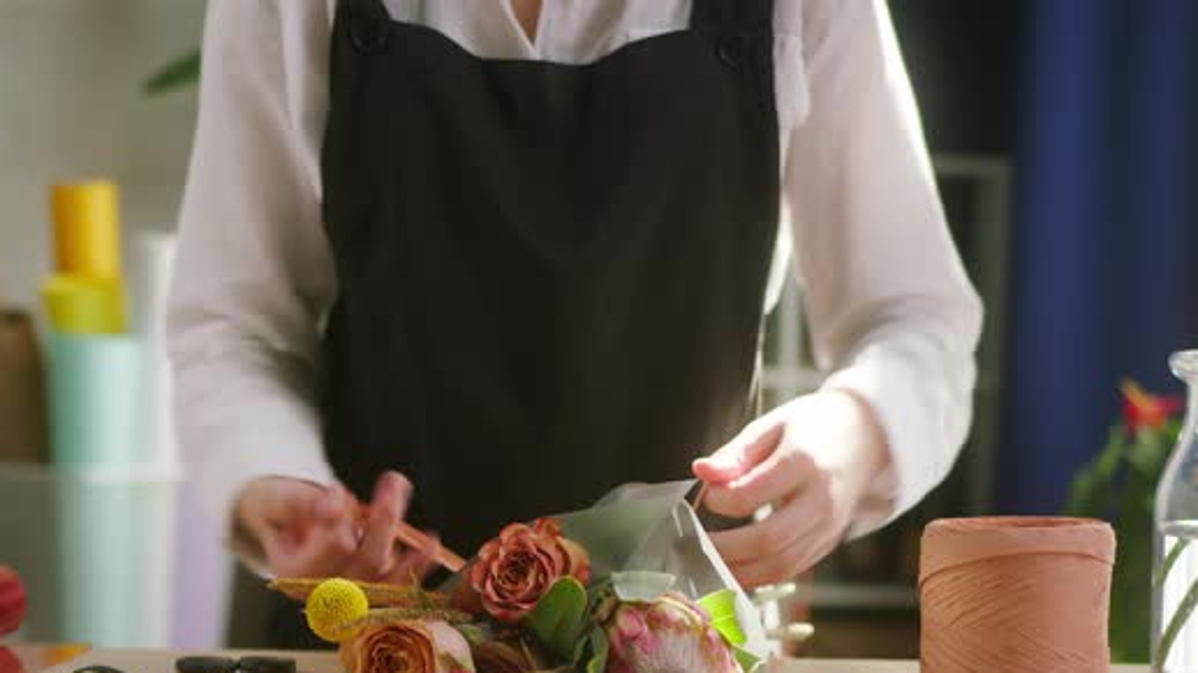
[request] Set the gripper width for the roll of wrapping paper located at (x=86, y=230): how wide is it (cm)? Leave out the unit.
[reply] 10
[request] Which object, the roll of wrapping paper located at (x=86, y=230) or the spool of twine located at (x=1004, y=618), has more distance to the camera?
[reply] roll of wrapping paper
